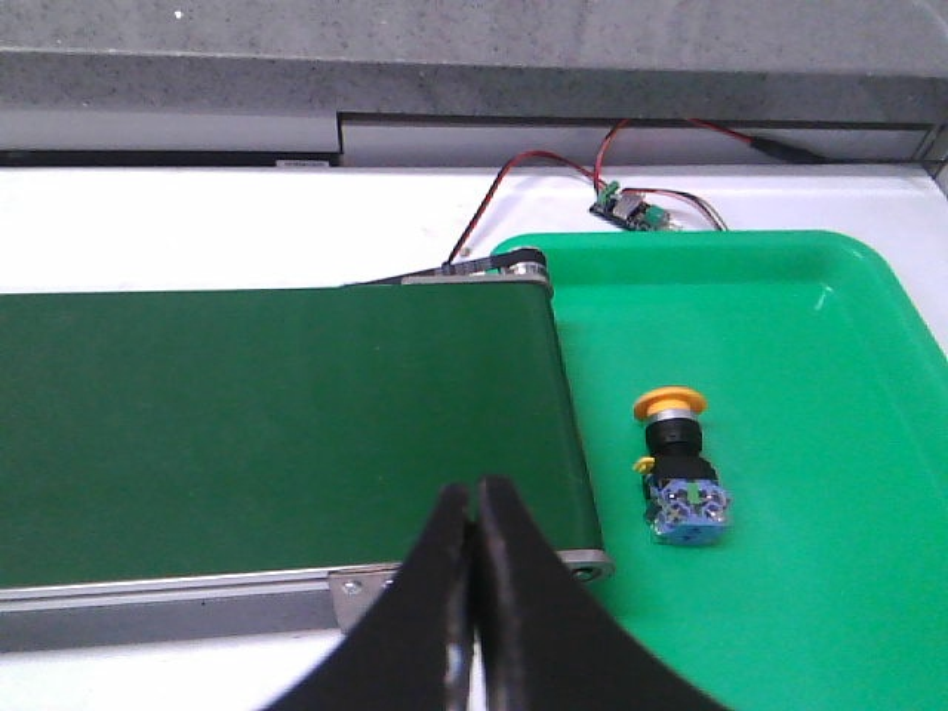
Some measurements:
Input: wrist camera: gripper needs up or down to point at the green tray @ (815, 611)?
Output: down
Input: Give the along-axis distance from the fingertip plane to the green tray @ (815, 611).
Output: 18.5 cm
Input: How far is the green tray @ (815, 611) laterally from where the fingertips are?
Output: right 16.0 cm
